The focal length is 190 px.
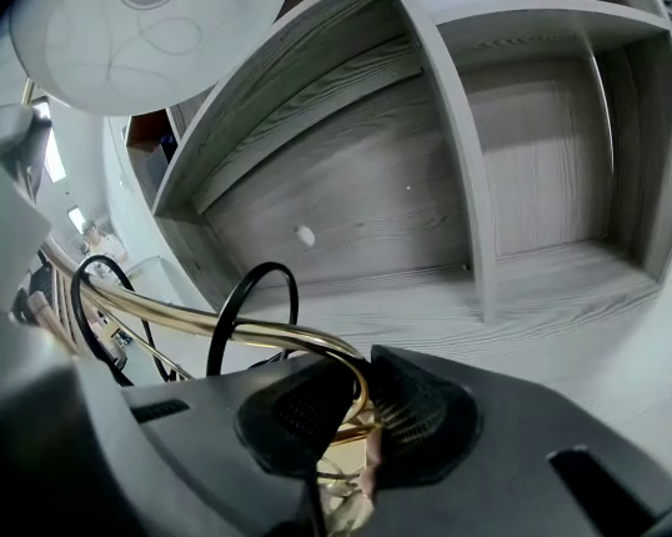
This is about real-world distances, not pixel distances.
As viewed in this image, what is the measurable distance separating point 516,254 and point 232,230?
58.6cm

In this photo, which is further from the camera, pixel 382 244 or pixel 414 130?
pixel 382 244

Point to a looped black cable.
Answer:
[264,266]

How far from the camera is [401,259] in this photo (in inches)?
11.66

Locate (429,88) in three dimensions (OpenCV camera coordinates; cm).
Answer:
(10.1, -20.7, 14.5)

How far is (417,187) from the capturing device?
0.735 ft

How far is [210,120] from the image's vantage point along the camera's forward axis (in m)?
0.169

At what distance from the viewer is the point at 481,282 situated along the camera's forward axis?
0.465 ft

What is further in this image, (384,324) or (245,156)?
(245,156)

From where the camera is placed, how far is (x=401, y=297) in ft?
0.840

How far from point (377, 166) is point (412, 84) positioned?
11.5 centimetres

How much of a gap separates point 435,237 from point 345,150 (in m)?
0.183

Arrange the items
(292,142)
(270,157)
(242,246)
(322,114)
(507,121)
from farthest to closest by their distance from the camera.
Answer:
1. (242,246)
2. (270,157)
3. (292,142)
4. (322,114)
5. (507,121)

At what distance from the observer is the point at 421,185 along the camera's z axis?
0.219 metres

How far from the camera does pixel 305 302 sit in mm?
366

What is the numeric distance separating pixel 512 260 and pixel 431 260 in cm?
12.1

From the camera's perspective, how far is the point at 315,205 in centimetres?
31.6

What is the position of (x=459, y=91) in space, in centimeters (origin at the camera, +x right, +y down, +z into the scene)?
(7.1, -10.6, 7.1)
